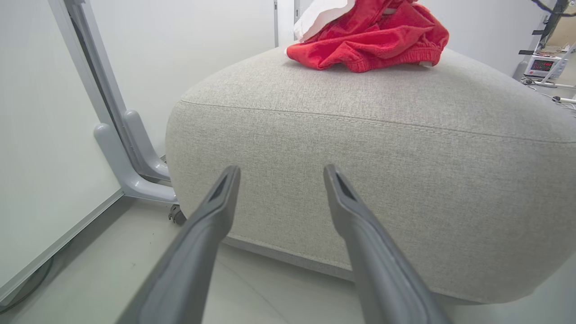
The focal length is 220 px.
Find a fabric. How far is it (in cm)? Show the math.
Position in the image: (369, 41)
Endpoints: (313, 36), (448, 36)
Size in the image = 448 − 313 = 135 px
Real size ≈ 17.5 cm
Depth = focal length × real size / size in the image = 220 × 17.5 / 135 = 28.5 cm
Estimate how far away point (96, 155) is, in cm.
46.0
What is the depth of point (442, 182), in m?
0.21
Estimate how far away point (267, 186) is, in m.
0.28
